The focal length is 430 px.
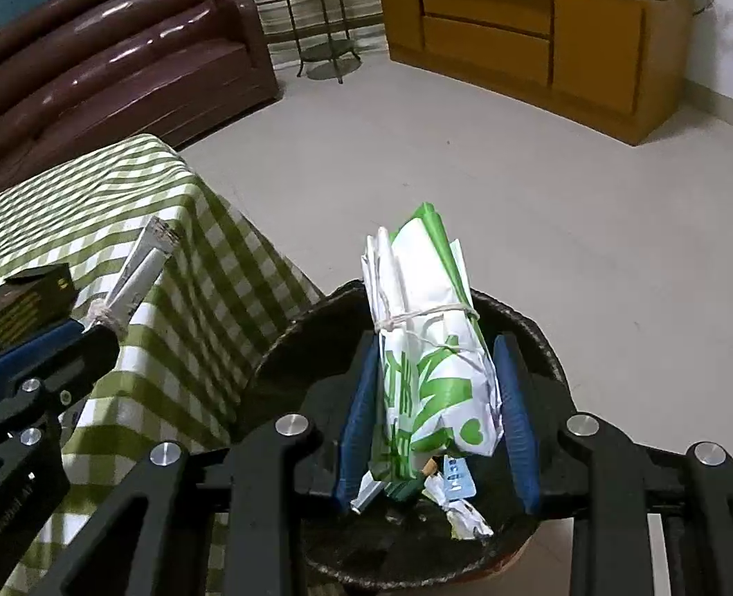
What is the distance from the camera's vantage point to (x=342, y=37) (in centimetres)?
181.7

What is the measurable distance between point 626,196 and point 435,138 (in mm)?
623

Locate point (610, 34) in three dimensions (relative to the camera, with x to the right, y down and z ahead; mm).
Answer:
(645, -709, 858)

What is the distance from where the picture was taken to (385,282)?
0.389 feet

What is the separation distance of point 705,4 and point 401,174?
3.937ft

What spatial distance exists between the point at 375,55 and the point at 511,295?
1.634m

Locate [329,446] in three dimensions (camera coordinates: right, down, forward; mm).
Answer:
(-8, 29, 80)

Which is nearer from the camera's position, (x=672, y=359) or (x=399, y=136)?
(x=672, y=359)

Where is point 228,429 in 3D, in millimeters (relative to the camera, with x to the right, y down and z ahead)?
(-88, 83, 250)

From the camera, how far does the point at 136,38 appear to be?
1.585 metres

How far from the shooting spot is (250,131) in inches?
62.83

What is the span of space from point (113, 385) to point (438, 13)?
5.533 feet

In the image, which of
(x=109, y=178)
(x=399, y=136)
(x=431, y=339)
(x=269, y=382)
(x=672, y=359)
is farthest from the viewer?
(x=399, y=136)

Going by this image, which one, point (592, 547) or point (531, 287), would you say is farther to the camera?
point (531, 287)

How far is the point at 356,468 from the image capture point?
8.2cm

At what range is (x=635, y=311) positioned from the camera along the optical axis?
73.3cm

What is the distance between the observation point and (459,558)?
0.666ft

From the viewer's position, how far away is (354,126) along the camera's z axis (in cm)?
144.3

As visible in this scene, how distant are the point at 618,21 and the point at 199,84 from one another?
61.16 inches

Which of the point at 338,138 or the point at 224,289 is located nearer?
the point at 224,289

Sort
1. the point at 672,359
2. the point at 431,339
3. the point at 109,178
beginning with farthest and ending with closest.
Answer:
1. the point at 672,359
2. the point at 109,178
3. the point at 431,339

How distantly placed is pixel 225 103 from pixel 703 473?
6.295 ft

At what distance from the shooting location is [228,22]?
1.559 m
